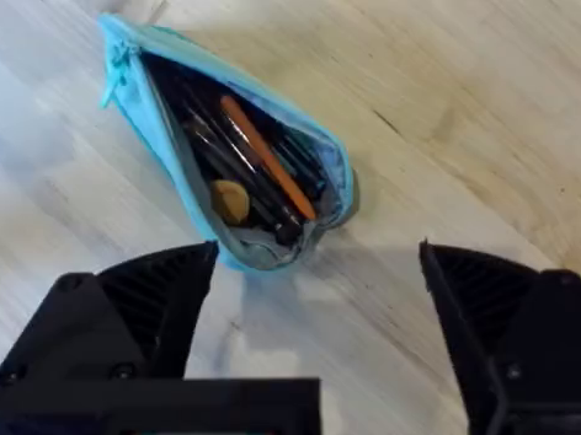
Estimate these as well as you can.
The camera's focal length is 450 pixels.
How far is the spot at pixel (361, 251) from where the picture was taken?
Around 36.9 centimeters.
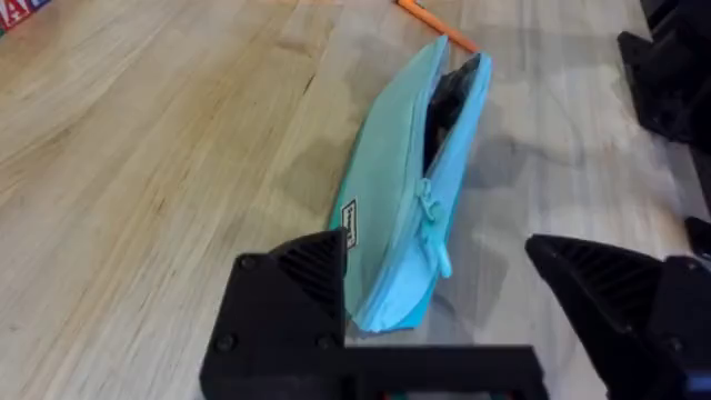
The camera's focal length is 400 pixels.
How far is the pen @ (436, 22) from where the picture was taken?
Around 47.3 centimeters.
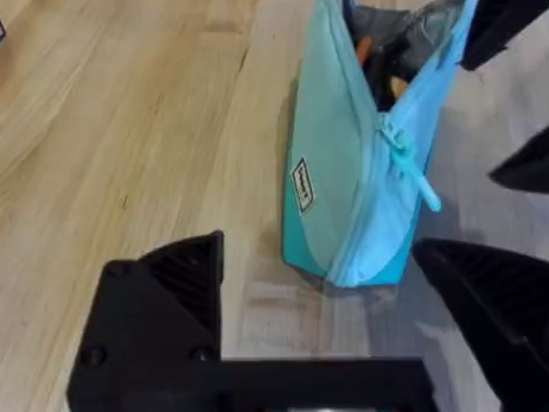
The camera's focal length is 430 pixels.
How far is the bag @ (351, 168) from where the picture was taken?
Around 23.5 centimeters.
